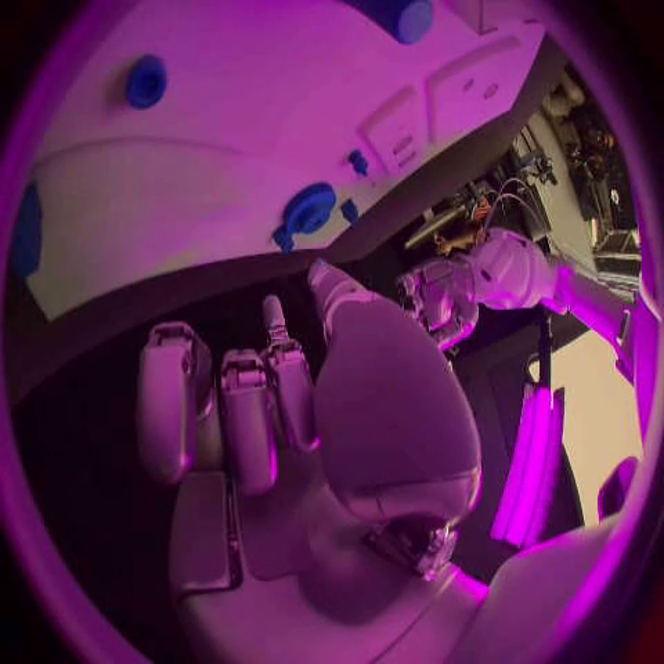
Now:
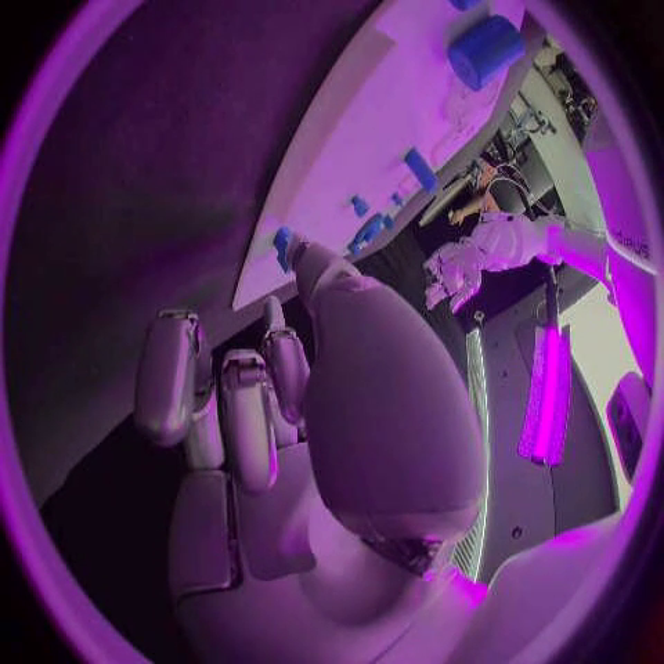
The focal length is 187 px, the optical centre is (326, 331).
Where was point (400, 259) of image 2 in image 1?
[379, 279]
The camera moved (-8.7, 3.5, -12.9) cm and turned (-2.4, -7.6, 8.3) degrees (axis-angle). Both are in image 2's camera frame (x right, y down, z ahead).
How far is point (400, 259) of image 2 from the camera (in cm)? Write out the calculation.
Same point in image 1: (379, 279)
Lens distortion: too large to triangulate
Estimated depth: about 162.7 cm
